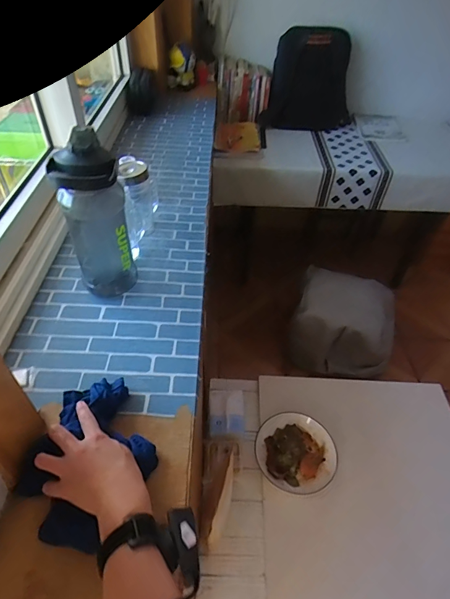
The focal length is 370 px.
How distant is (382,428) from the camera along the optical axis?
1031 millimetres

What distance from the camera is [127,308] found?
0.726m

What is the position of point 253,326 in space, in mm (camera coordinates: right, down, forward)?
(155, 151, 2060)

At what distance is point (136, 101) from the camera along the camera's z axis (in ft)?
4.315

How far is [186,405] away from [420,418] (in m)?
0.769

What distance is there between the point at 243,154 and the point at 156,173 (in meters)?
0.585

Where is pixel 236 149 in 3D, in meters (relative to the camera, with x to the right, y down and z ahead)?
(0.047, -0.613, 1.527)

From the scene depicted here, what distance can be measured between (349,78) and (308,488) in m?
1.732

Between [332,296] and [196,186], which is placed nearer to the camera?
[196,186]

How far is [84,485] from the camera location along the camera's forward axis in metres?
0.446

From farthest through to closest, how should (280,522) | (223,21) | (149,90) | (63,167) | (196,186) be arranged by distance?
(223,21), (149,90), (196,186), (280,522), (63,167)

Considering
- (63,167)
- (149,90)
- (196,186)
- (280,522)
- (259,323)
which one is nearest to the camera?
(63,167)

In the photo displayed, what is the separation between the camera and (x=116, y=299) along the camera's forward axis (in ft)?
2.427

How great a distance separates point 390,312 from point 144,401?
1.395 m

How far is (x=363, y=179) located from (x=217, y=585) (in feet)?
4.548

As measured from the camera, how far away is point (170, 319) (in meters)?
0.711

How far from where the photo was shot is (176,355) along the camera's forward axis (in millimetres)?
655

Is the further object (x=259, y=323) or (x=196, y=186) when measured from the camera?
(x=259, y=323)

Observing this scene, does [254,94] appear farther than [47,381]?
Yes

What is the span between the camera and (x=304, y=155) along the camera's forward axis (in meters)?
1.555

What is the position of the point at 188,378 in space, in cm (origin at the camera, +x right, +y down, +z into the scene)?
(-6.0, 13.1, 62.0)

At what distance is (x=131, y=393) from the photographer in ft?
1.954

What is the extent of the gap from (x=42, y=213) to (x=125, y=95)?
0.710 metres
